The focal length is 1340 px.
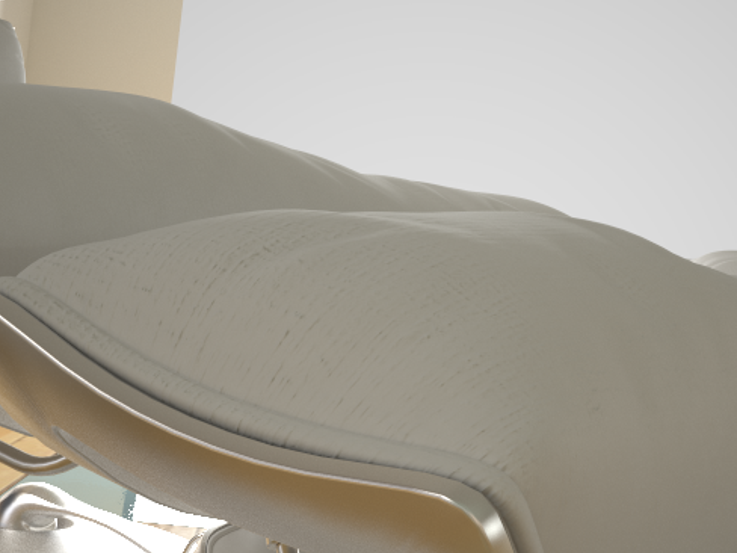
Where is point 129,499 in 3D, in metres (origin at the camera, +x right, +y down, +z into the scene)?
(-0.37, 0.34, 2.06)

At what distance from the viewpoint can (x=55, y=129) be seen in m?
0.35

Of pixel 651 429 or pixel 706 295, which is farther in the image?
pixel 706 295

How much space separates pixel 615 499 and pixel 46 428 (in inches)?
4.4

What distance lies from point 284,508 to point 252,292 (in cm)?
4

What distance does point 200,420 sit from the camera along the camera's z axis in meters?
0.22

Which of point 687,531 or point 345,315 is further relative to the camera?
point 687,531

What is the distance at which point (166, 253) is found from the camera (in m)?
0.25

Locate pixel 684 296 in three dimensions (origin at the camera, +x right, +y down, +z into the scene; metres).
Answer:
(0.07, 0.00, 0.30)

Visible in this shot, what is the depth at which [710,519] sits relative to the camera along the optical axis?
11.0 inches

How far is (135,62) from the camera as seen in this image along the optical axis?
22.6ft

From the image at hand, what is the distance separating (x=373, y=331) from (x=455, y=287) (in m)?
0.02

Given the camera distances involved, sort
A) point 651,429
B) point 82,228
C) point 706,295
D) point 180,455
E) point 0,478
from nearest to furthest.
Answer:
point 180,455, point 651,429, point 706,295, point 82,228, point 0,478

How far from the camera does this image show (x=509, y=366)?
0.72 ft

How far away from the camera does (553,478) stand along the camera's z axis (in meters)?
0.21

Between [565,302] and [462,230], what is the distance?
34 mm

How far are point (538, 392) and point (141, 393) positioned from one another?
0.22 feet

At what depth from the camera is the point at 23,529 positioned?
1463mm

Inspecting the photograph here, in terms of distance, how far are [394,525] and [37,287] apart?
90 millimetres

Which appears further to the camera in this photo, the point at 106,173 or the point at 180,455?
the point at 106,173

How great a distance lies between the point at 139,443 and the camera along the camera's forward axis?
0.76 feet

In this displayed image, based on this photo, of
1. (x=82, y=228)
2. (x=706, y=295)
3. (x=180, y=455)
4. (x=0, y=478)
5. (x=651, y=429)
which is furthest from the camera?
(x=0, y=478)

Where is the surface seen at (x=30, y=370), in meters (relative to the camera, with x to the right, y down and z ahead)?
(-0.06, 0.02, 0.25)
